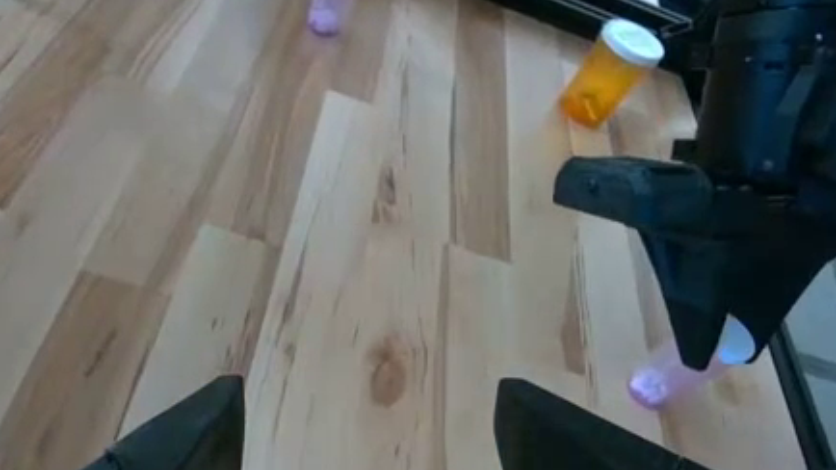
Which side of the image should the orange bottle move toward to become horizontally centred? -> Left.
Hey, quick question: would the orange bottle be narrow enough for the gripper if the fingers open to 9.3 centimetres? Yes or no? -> Yes.
